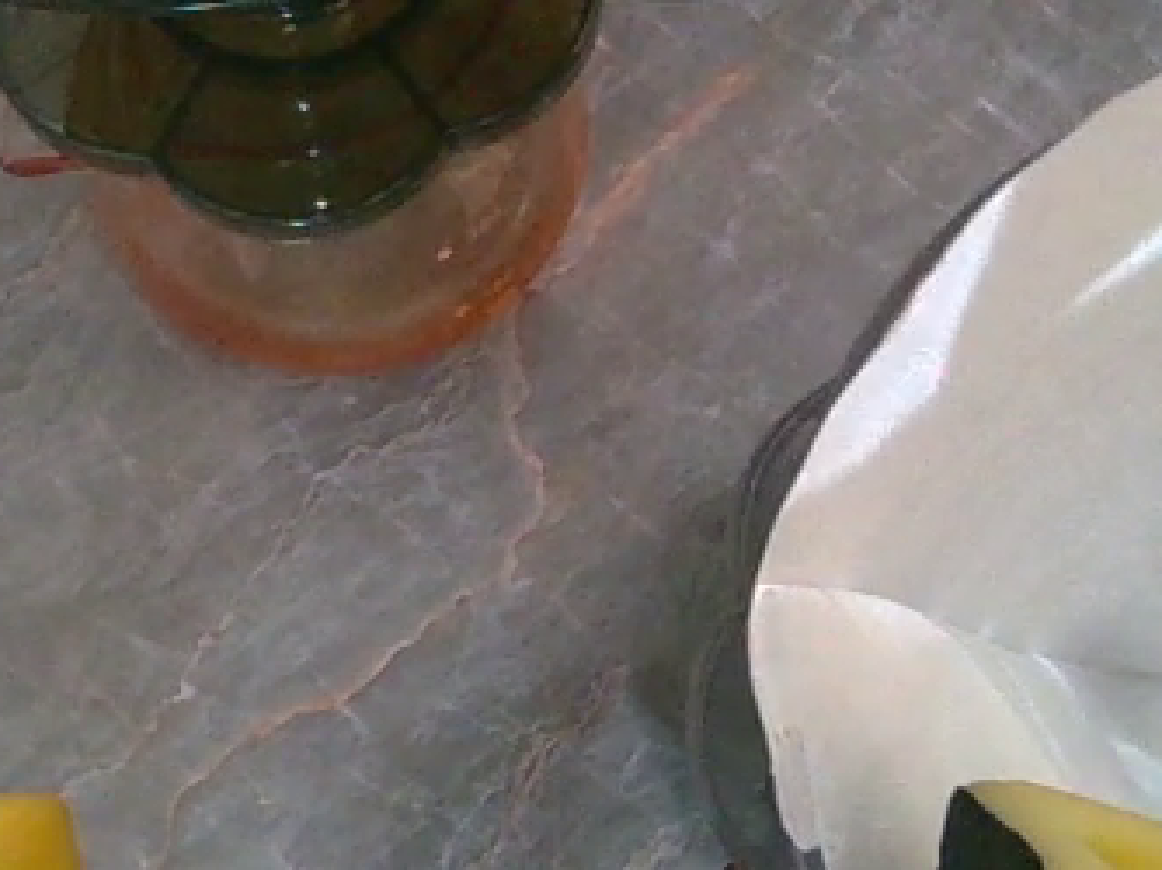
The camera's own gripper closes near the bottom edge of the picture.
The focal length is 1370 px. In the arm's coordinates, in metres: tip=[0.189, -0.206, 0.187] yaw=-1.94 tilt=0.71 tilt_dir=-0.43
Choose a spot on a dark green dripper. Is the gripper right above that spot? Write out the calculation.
Dark green dripper: pixel (297, 88)
Going straight down, the gripper lands at: (470, 761)
Error right in the picture ≈ -0.026 m
Error up in the picture ≈ 0.098 m
Picture right, in the arm's axes = (cos(yaw), sin(yaw)) = (cos(-1.94), sin(-1.94)) = (-0.361, -0.933)
Picture up, in the arm's axes = (-sin(yaw), cos(yaw)) = (0.933, -0.361)
Move = error right × picture right + error up × picture up = -0.026 × (-0.361, -0.933) + 0.098 × (0.933, -0.361) = (0.101, -0.011) m
New position = tip + move = (0.189, -0.206) + (0.101, -0.011) = (0.290, -0.217) m
Distance to move = √(0.101² + (-0.011)²) = 0.102 m
Lined up (within 0.02 m)? 0.102 ≥ 0.02, so no
